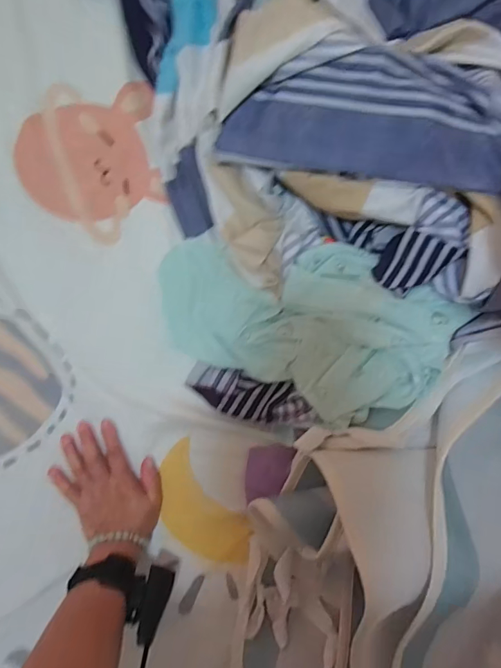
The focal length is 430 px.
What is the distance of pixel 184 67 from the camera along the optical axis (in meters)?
0.463

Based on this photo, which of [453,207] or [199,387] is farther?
[199,387]

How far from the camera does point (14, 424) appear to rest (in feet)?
1.638

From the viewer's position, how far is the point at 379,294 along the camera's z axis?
469 mm

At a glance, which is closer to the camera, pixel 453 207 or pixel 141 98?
pixel 453 207

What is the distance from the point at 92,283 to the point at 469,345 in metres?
0.424

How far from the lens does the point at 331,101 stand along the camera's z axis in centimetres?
40.6

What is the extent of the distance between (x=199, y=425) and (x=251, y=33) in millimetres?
417

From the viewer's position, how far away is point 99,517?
0.511 meters

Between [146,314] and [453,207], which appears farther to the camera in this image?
[146,314]

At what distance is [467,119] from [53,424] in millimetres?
548

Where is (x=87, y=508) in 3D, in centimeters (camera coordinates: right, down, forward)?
(-19.1, 20.5, 50.9)

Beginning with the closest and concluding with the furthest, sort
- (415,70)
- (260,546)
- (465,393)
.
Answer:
(415,70) < (465,393) < (260,546)

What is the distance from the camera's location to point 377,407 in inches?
18.67

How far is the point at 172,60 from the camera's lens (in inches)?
18.39

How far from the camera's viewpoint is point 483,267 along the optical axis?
42.5 cm

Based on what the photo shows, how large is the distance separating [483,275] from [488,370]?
10.0 cm

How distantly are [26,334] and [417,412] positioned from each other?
0.441 m

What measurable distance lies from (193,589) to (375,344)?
0.369m

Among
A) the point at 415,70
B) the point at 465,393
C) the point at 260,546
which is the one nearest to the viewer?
the point at 415,70

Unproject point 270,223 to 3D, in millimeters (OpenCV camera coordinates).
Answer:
(23, -126, 489)

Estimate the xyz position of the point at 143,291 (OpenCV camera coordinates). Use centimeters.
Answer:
(-12.7, -5.0, 51.1)

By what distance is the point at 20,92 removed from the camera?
1.618ft
